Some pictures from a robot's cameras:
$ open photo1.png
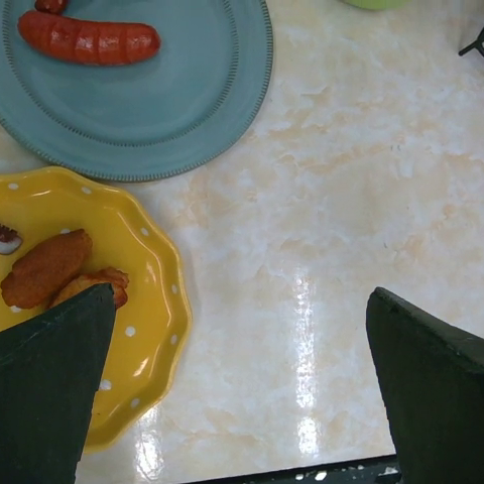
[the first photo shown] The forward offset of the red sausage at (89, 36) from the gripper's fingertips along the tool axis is 0.213 meters.
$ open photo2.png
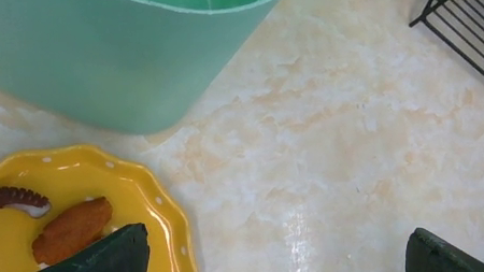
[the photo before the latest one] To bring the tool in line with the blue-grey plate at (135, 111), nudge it left.
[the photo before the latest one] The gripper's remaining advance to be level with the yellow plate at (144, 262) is 0.113 meters.
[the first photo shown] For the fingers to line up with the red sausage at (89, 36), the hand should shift 0.100 meters left.
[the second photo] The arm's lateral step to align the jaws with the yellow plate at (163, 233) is 0.091 meters left.
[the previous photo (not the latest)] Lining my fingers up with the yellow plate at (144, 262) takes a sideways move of 0.067 meters left.
